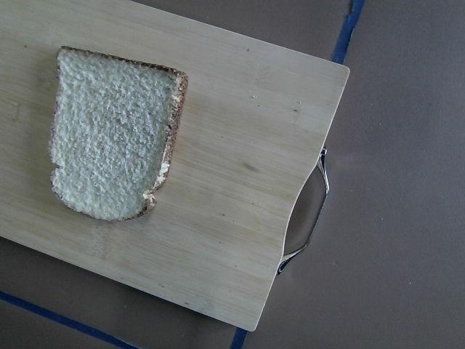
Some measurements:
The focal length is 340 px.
(1) width of the bread?
Solution: The breadth of the bread is about 11.3 cm.
(2) Tell me how far into the scene the bread sits, measured from the camera.
Solution: The bread is at a depth of 29.9 cm.
